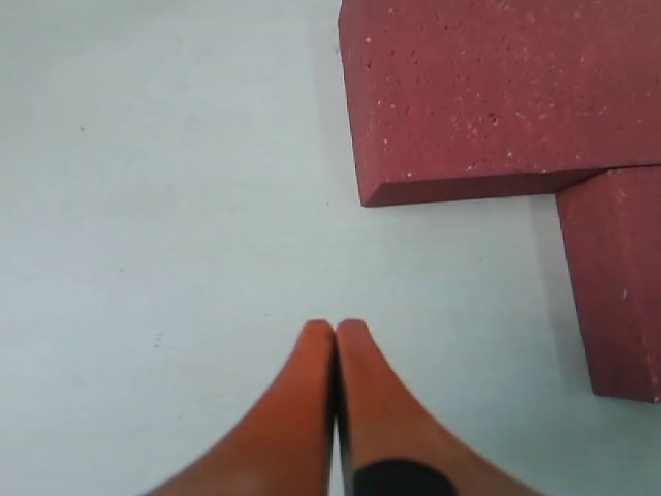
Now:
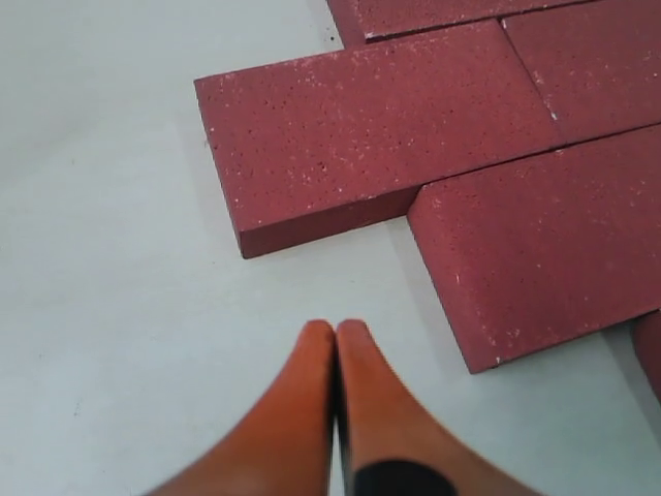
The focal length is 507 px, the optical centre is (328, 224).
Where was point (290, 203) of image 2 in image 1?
[448, 158]
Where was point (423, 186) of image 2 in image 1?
[608, 171]
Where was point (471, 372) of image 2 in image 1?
[596, 392]
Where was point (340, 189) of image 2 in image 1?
[510, 153]
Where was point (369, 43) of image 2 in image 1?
out of view
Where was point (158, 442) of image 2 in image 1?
[240, 397]
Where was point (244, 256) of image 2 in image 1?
[364, 204]
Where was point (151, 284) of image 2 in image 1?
[252, 213]
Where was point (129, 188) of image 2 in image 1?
[240, 88]
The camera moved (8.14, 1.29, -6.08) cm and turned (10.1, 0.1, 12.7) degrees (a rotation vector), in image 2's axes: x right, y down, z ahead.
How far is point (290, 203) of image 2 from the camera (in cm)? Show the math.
Same point in image 1: (448, 158)
Lens distortion: small
Corrected for the turn = (448, 158) rotated by (-10.1, -0.1, -12.7) degrees = (438, 223)
Parallax in x = 438 - 290 = 148 px
Pixels from centre = 438 - 328 = 110 px
Depth = (focal length · move right - pixels from centre · move ahead) / parallax = (507 · 8.14 - 110 · (-6.08)) / 148 = (4126.98 - (-668.8)) / 148 = 4795.78 / 148 = 32.4 cm
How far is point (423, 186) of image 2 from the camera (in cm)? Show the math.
Same point in image 1: (608, 171)
Lens distortion: small
Corrected for the turn = (608, 171) rotated by (-10.1, -0.1, -12.7) degrees = (595, 201)
Parallax in x = 595 - 423 = 172 px
Pixels from centre = 595 - 328 = 267 px
Depth = (focal length · move right - pixels from centre · move ahead) / parallax = (507 · 8.14 - 267 · (-6.08)) / 172 = (4126.98 - (-1623.36)) / 172 = 5750.34 / 172 = 33.4 cm
